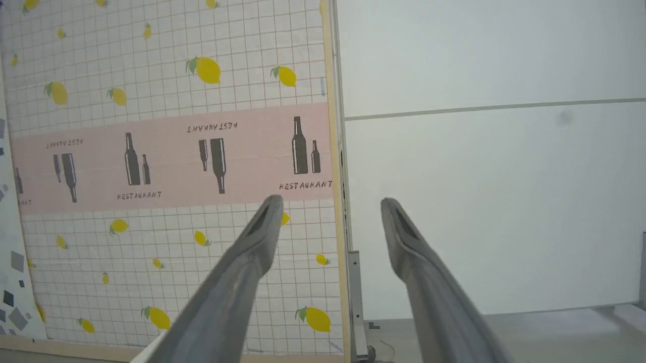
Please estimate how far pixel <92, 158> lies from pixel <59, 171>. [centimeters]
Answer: about 16.0 centimeters
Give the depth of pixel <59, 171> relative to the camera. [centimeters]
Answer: about 88.3 centimeters
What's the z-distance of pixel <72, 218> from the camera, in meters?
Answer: about 0.894 meters
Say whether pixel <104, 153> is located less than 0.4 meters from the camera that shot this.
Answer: no
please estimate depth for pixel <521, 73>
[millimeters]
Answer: about 884 millimeters
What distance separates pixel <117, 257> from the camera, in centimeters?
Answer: about 89.0 centimeters
